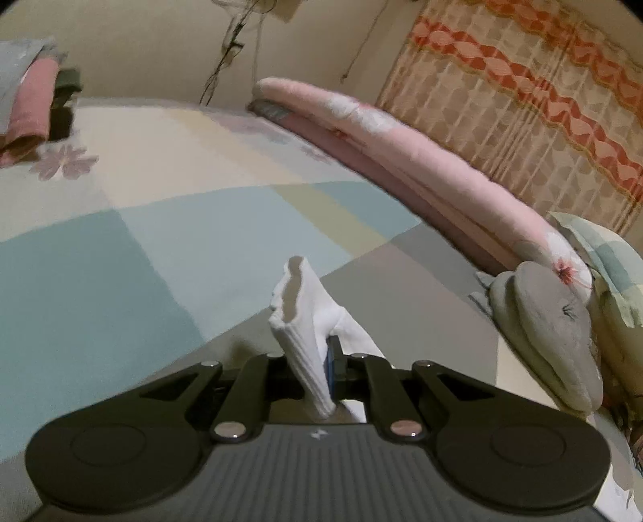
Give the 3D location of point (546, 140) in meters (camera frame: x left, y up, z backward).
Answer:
(-1.714, 0.982, -1.598)

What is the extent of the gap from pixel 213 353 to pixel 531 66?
2677 millimetres

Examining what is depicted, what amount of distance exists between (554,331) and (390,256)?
30.0 cm

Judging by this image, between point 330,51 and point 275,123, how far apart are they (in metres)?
1.370

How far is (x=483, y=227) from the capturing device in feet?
2.024

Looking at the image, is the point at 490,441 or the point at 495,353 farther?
the point at 495,353

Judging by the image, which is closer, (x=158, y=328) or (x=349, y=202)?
(x=158, y=328)

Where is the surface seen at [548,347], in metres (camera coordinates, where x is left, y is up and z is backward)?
(-0.355, -0.117, -0.349)

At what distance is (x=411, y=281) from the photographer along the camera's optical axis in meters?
0.406

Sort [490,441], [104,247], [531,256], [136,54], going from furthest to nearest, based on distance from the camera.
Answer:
[136,54]
[531,256]
[104,247]
[490,441]

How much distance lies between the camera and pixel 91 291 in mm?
168

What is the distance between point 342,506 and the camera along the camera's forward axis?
0.039 metres

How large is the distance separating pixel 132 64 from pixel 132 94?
14.0cm

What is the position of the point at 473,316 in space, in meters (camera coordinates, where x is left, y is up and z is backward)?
(-0.241, -0.070, -0.418)

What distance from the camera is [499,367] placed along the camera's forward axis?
0.338 metres

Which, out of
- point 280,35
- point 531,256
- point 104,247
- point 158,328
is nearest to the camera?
point 158,328

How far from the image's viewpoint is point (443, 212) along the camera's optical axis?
2.194ft

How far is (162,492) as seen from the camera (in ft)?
0.125

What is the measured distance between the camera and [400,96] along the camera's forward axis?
6.747 ft

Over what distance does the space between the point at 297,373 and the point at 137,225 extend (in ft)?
0.751

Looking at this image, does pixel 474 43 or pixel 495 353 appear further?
pixel 474 43

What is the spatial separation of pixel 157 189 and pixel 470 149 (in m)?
2.268

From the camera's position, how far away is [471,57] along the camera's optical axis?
1.662m
